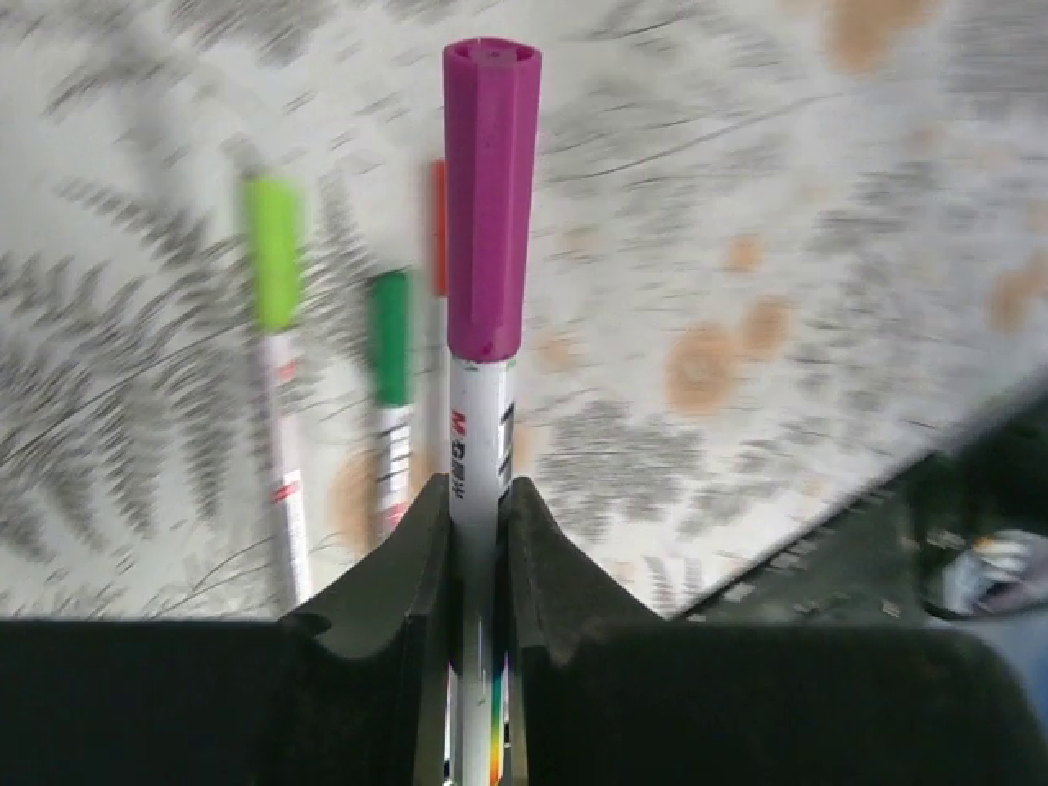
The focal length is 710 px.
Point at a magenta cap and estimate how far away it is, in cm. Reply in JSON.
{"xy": [492, 69], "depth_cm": 8.1}
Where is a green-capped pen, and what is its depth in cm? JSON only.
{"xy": [271, 195], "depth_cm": 19.1}
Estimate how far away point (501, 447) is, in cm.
10.9
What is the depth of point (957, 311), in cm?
40.0
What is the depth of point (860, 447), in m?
0.38
